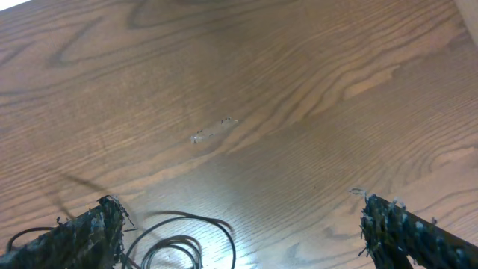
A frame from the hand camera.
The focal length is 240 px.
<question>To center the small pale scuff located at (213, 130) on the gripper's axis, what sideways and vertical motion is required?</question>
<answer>Left 4.0 centimetres, then down 8.9 centimetres.</answer>
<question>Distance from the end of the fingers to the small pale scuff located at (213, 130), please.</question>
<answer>30.6 centimetres.</answer>
